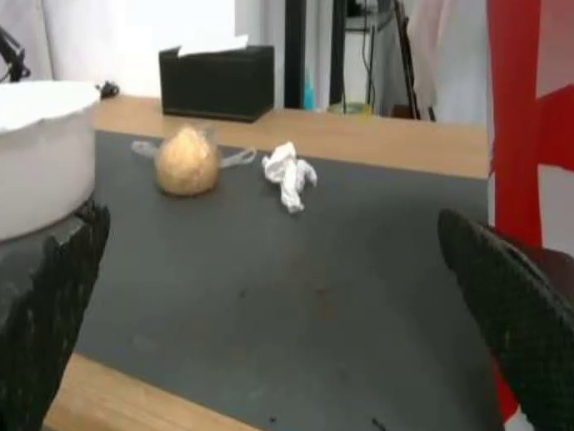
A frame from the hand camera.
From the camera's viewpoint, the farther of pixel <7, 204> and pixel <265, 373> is pixel <7, 204>.
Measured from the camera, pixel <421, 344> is 0.305 metres away.
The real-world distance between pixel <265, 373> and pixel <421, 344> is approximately 0.116 metres.
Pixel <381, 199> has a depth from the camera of 0.500 metres.
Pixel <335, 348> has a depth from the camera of 0.300 metres.
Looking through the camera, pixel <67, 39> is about 1.035 metres away.
